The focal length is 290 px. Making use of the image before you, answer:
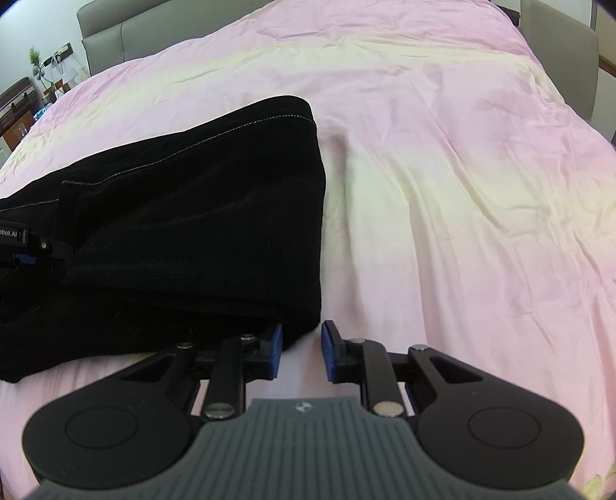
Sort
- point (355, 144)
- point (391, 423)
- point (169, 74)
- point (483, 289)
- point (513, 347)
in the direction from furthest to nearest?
point (169, 74) → point (355, 144) → point (483, 289) → point (513, 347) → point (391, 423)

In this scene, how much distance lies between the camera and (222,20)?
0.766 metres

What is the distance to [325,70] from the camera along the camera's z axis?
362 millimetres

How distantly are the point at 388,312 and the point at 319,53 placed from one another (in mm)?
470

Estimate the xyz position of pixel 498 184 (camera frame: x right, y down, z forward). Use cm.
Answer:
(15.5, -5.9, 20.3)

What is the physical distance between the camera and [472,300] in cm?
14.7

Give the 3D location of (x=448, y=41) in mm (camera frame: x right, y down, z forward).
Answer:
(286, -454, 437)

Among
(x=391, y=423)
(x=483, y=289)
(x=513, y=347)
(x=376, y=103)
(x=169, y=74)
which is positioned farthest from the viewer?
(x=169, y=74)

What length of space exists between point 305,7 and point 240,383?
2.815ft

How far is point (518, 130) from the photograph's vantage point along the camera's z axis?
0.243 m

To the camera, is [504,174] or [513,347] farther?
[504,174]

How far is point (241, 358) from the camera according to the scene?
0.271 ft

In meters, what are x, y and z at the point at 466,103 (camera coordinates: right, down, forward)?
(0.182, -0.181, 0.276)

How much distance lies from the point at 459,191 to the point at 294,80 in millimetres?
282

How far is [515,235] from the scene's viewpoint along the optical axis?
17.1 centimetres

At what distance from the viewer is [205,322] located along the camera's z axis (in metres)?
0.145

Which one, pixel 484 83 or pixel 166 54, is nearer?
pixel 484 83

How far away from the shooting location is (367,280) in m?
0.165

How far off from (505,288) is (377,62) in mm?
391

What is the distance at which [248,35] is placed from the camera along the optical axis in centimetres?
57.7

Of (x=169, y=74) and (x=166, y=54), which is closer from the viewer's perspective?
(x=169, y=74)

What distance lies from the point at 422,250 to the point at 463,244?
3.0 centimetres

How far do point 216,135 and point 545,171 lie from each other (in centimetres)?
30.8
